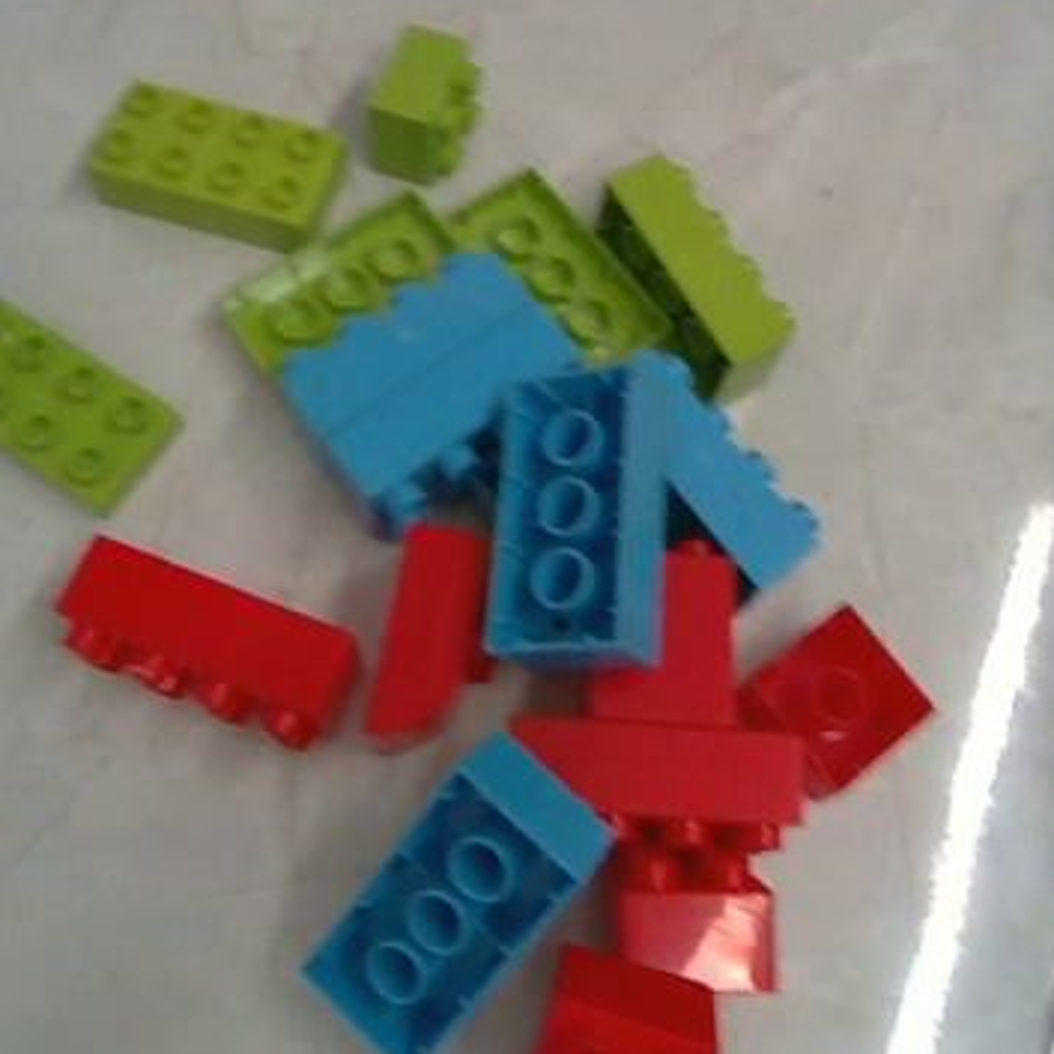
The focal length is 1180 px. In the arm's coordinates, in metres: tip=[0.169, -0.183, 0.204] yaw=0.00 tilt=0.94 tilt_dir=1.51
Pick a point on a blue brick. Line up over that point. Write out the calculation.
Blue brick: at (506, 843)
Spot straight below the gripper: (501, 898)
Offset right in the image ≈ 0.001 m
Offset up in the image ≈ 0.009 m
Image right, in the arm's axes = (cos(yaw), sin(yaw)) = (cos(0.00), sin(0.00)) = (1.000, 0.000)
Image up, in the arm's axes = (-sin(yaw), cos(yaw)) = (0.000, 1.000)
Move = offset right × image right + offset up × image up = 0.001 × (1.000, 0.000) + 0.009 × (0.000, 1.000) = (0.001, 0.009) m
New position = tip + move = (0.169, -0.183) + (0.001, 0.009) = (0.170, -0.174) m
Length of the move = √(0.001² + 0.009²) = 0.009 m
Lined up already (within 0.02 m)? 0.009 < 0.02, so yes
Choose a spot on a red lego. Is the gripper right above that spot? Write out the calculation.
Red lego: at (183, 631)
Spot straight below the gripper: (501, 898)
Offset right in the image ≈ -0.068 m
Offset up in the image ≈ 0.053 m
Image right, in the arm's axes = (cos(yaw), sin(yaw)) = (cos(0.00), sin(0.00)) = (1.000, 0.000)
Image up, in the arm's axes = (-sin(yaw), cos(yaw)) = (0.000, 1.000)
Move = offset right × image right + offset up × image up = -0.068 × (1.000, 0.000) + 0.053 × (0.000, 1.000) = (-0.068, 0.053) m
New position = tip + move = (0.169, -0.183) + (-0.068, 0.053) = (0.101, -0.130) m
Length of the move = √((-0.068)² + 0.053²) = 0.086 m
Lined up (within 0.02 m)? 0.086 ≥ 0.02, so no
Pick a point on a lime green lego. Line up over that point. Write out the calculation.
Lime green lego: at (22, 386)
Spot straight below the gripper: (501, 898)
Offset right in the image ≈ -0.123 m
Offset up in the image ≈ 0.120 m
Image right, in the arm's axes = (cos(yaw), sin(yaw)) = (cos(0.00), sin(0.00)) = (1.000, 0.000)
Image up, in the arm's axes = (-sin(yaw), cos(yaw)) = (0.000, 1.000)
Move = offset right × image right + offset up × image up = -0.123 × (1.000, 0.000) + 0.120 × (0.000, 1.000) = (-0.123, 0.120) m
New position = tip + move = (0.169, -0.183) + (-0.123, 0.120) = (0.046, -0.063) m
Length of the move = √((-0.123)² + 0.120²) = 0.172 m
Lined up already (within 0.02 m)? 0.172 ≥ 0.02, so no
